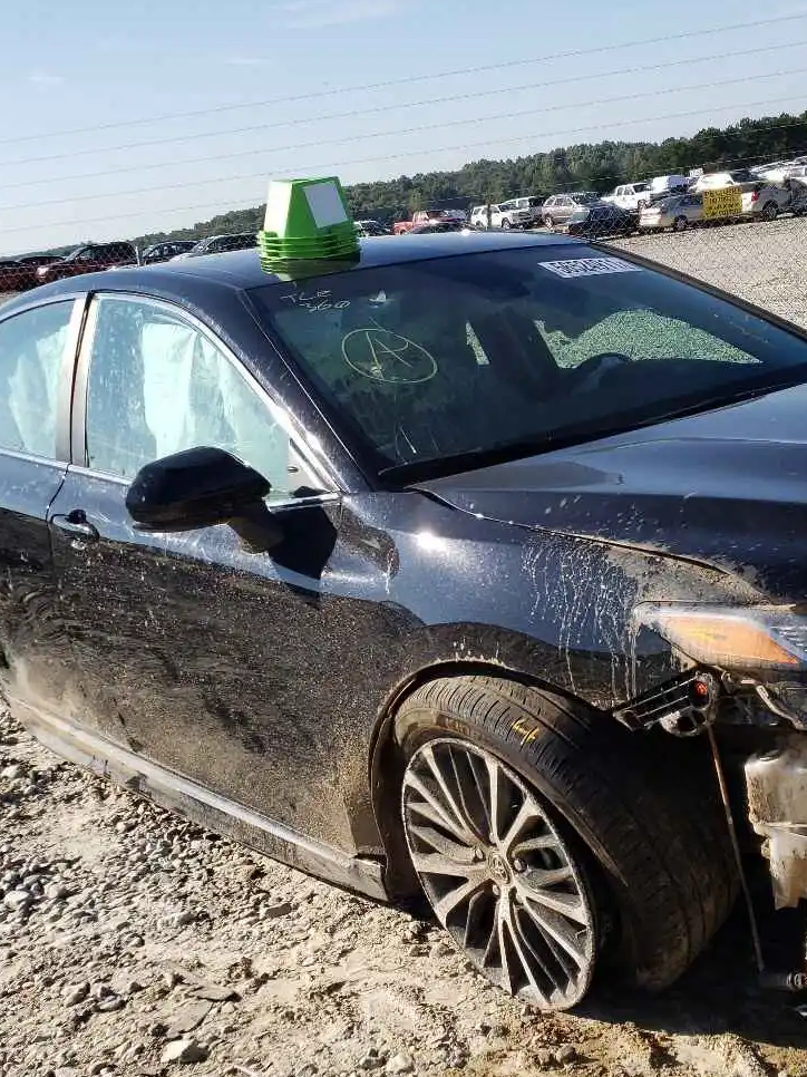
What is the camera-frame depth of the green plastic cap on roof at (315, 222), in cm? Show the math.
Edges: (259, 235), (358, 235)
True size across the line of sight: about 28.8 cm
Size in the image = 358 - 259 = 99 px
Focal length: about 1430 px
Distance = focal length * true size / size in the image = 1430 * 28.8 / 99 = 416.0 cm
